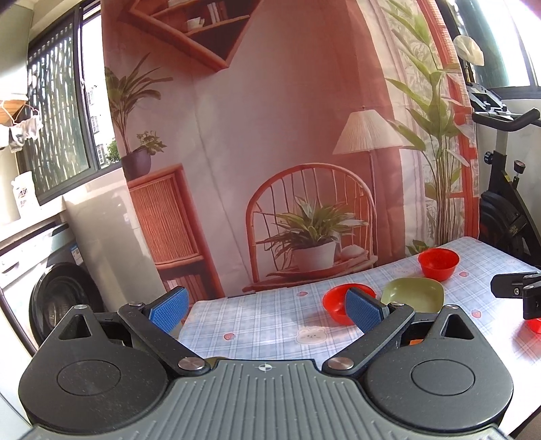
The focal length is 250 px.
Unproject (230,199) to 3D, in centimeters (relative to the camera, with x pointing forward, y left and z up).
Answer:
(73.9, 10.3, 8.6)

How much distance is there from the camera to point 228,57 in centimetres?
60.5

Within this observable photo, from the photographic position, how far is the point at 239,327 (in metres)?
0.591

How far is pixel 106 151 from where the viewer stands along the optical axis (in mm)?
1169

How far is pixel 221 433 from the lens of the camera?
0.121 feet

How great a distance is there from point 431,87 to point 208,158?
782mm

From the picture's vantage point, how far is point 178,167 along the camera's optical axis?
700 mm

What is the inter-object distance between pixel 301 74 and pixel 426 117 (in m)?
0.440

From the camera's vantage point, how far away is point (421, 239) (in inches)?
31.50

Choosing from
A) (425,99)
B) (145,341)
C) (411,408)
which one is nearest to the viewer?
(411,408)

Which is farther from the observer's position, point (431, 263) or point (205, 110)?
point (205, 110)

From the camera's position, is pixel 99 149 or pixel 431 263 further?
pixel 99 149

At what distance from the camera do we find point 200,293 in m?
0.828

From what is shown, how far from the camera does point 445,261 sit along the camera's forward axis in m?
0.556

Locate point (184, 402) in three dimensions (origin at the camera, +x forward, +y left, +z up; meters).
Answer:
(0.045, 0.018, -0.038)

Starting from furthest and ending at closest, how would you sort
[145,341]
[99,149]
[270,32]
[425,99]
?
[99,149]
[425,99]
[270,32]
[145,341]

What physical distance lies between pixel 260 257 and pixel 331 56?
2.185 feet

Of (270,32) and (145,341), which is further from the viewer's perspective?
(270,32)

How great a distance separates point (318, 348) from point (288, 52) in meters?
0.763

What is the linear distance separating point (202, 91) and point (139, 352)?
73.4 centimetres

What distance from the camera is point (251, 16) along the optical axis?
1.830 ft

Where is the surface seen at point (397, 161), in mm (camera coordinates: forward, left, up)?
(707, -420, 214)

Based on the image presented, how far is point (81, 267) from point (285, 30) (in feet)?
4.581
